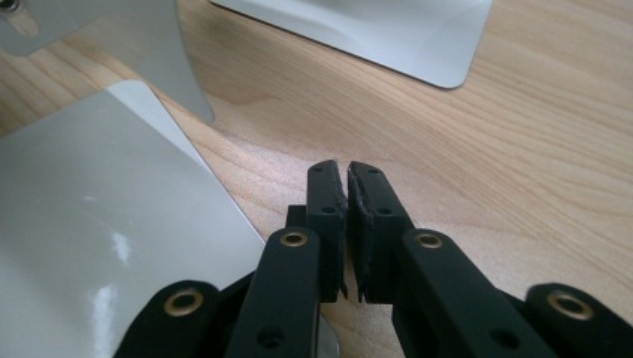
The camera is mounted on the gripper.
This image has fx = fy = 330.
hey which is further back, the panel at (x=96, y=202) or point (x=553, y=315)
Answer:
the panel at (x=96, y=202)
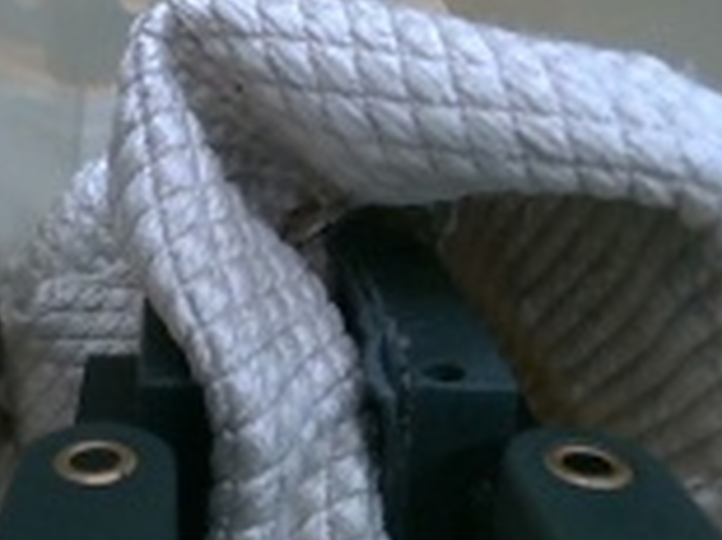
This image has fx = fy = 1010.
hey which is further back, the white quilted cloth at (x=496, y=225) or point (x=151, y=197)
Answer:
the white quilted cloth at (x=496, y=225)
